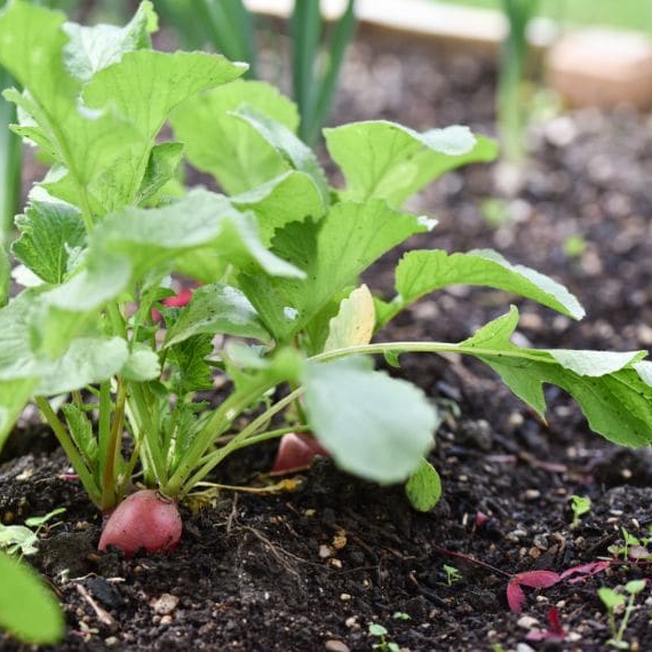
Input: Tell me how far into the scene the tiny weed sprout at pixel (x=621, y=609) sits, measured from the camera. Answer in centimetres. Leave out the unit.
Output: 53.4
Input: If you measured from the camera, would the leaf with fuzzy texture at pixel (x=161, y=247) or the yellowing leaf at pixel (x=352, y=321) be closer?
Output: leaf with fuzzy texture
Input: Order point (x=567, y=478) and point (x=330, y=213) by distance to the camera: which is closest?
Output: point (x=330, y=213)
